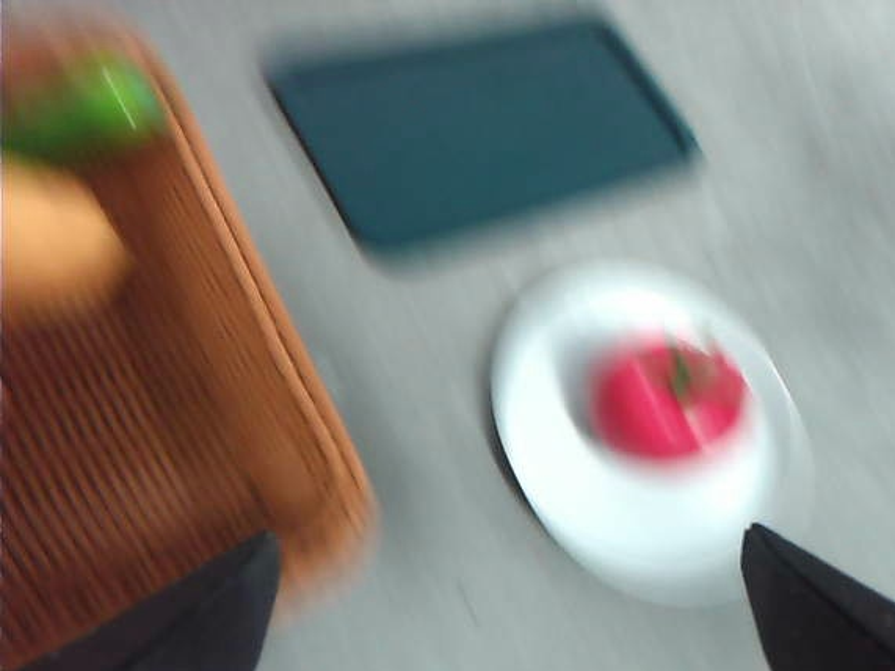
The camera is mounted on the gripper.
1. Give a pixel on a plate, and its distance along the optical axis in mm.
(565, 469), 385 millimetres
